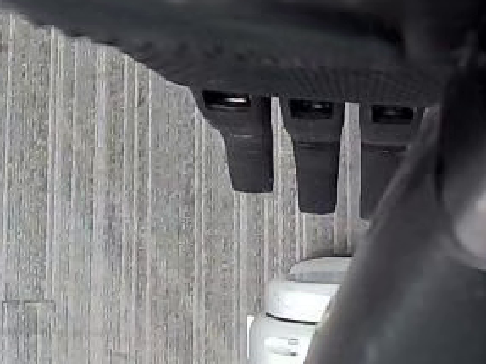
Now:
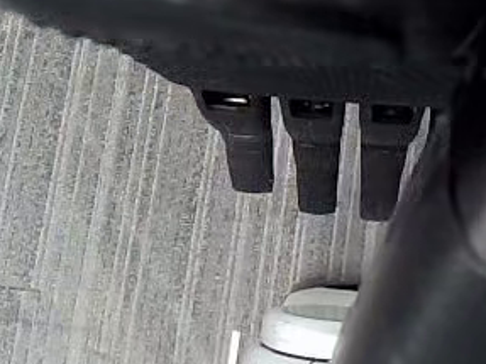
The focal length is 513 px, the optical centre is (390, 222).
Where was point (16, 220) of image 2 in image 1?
[20, 235]
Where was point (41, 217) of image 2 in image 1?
[44, 228]
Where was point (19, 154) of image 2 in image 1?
[13, 169]
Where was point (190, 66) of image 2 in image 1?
on the gripper
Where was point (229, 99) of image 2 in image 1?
on the gripper
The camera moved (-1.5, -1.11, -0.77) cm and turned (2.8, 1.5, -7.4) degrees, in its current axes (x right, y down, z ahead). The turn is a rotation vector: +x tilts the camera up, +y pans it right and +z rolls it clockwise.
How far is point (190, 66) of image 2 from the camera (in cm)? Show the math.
Match in image 1: it moves with the camera, so can't triangulate
Depth by eye ≈ 8.2 cm
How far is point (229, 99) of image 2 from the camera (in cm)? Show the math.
Match in image 1: it moves with the camera, so can't triangulate
Depth by eye ≈ 12.1 cm
